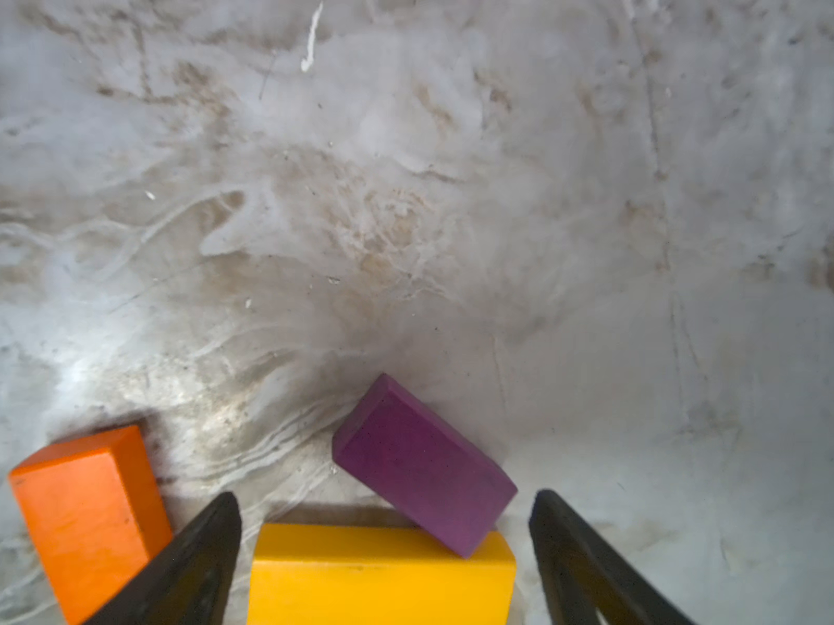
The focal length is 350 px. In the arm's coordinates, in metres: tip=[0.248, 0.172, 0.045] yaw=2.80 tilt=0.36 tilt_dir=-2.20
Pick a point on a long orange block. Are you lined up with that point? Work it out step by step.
Long orange block: pixel (88, 514)
Spot straight below the gripper: (384, 475)
Error right in the image ≈ -0.086 m
Error up in the image ≈ -0.005 m
Image right, in the arm's axes = (cos(yaw), sin(yaw)) = (cos(2.80), sin(2.80)) = (-0.942, 0.335)
Image up, in the arm's axes = (-sin(yaw), cos(yaw)) = (-0.335, -0.942)
Move = error right × image right + error up × image up = -0.086 × (-0.942, 0.335) + (-0.005) × (-0.335, -0.942) = (0.083, -0.024) m
Target = tip + move = (0.248, 0.172) + (0.083, -0.024) = (0.331, 0.148) m
Distance to move = √(0.083² + (-0.024)²) = 0.086 m
Lined up (within 0.02 m)? 0.086 ≥ 0.02, so no
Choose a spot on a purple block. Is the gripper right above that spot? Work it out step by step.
Purple block: pixel (422, 464)
Spot straight below the gripper: (384, 475)
Error right in the image ≈ 0.012 m
Error up in the image ≈ 0.003 m
Image right, in the arm's axes = (cos(yaw), sin(yaw)) = (cos(2.80), sin(2.80)) = (-0.942, 0.335)
Image up, in the arm's axes = (-sin(yaw), cos(yaw)) = (-0.335, -0.942)
Move = error right × image right + error up × image up = 0.012 × (-0.942, 0.335) + 0.003 × (-0.335, -0.942) = (-0.012, 0.001) m
Target = tip + move = (0.248, 0.172) + (-0.012, 0.001) = (0.236, 0.173) m
Distance to move = √((-0.012)² + 0.001²) = 0.012 m
Lined up (within 0.02 m)? 0.012 < 0.02, so yes
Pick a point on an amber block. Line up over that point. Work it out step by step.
Amber block: pixel (383, 574)
Spot straight below the gripper: (384, 475)
Error right in the image ≈ 0.000 m
Error up in the image ≈ -0.033 m
Image right, in the arm's axes = (cos(yaw), sin(yaw)) = (cos(2.80), sin(2.80)) = (-0.942, 0.335)
Image up, in the arm's axes = (-sin(yaw), cos(yaw)) = (-0.335, -0.942)
Move = error right × image right + error up × image up = 0.000 × (-0.942, 0.335) + (-0.033) × (-0.335, -0.942) = (0.011, 0.031) m
Target = tip + move = (0.248, 0.172) + (0.011, 0.031) = (0.259, 0.203) m
Distance to move = √(0.011² + 0.031²) = 0.033 m
Lined up before moving (within 0.02 m)? 0.033 ≥ 0.02, so no
